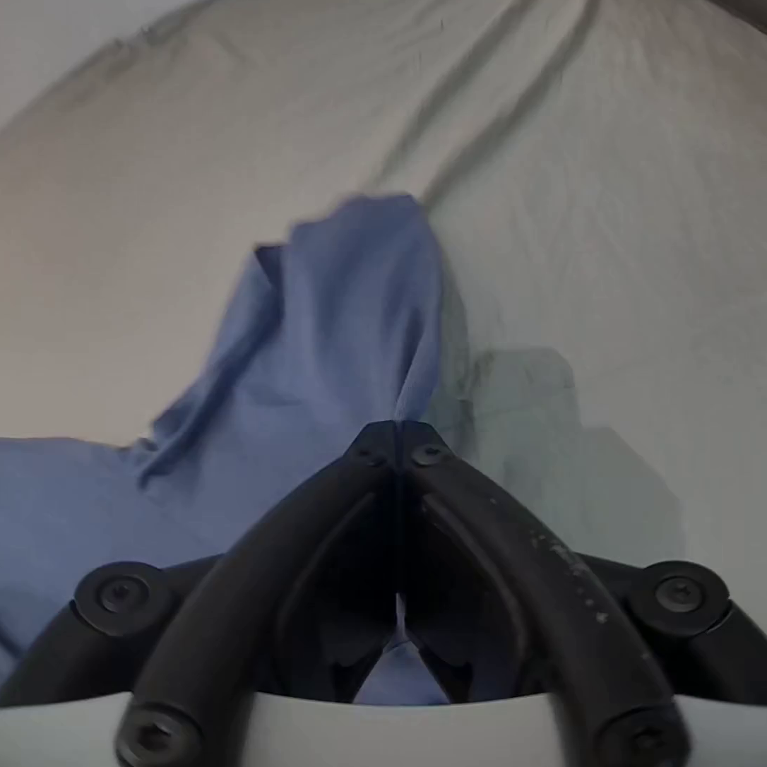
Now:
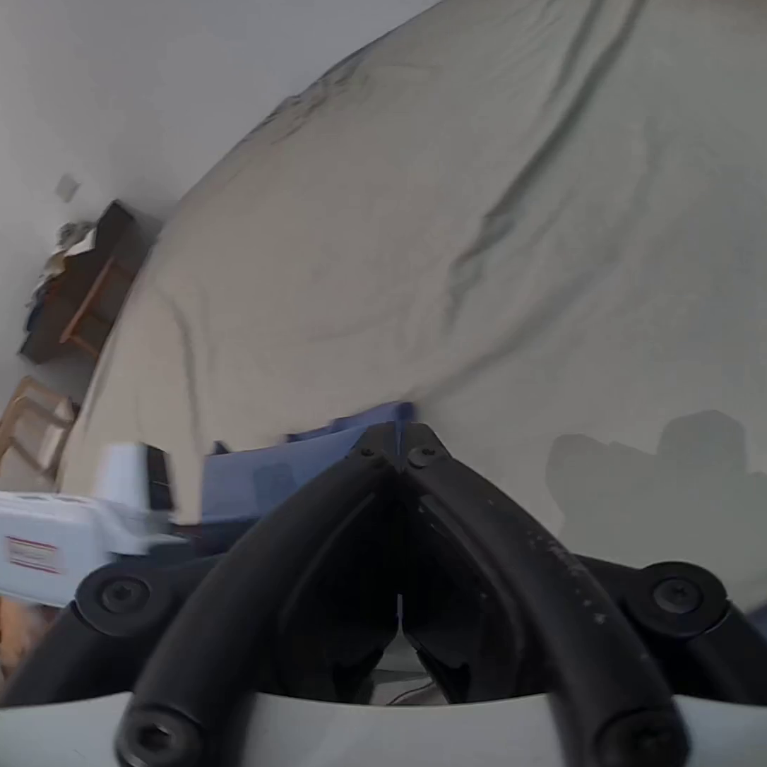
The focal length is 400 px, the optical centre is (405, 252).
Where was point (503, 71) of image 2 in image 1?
[314, 105]
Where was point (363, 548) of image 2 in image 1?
on the gripper
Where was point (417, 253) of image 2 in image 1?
[83, 455]
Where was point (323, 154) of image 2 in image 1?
[80, 158]
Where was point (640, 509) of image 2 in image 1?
out of view
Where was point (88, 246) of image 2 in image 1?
out of view
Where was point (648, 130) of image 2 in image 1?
[499, 384]
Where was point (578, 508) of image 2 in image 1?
out of view
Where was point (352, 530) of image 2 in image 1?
on the gripper
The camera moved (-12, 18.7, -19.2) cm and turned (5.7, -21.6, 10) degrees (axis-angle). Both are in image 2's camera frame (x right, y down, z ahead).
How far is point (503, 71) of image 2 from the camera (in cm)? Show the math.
Same point in image 1: (314, 105)
Lens distortion: too large to triangulate
Depth: about 58.4 cm
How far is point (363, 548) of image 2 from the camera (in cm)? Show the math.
Same point in image 1: it moves with the camera, so can't triangulate
Depth: about 6.8 cm
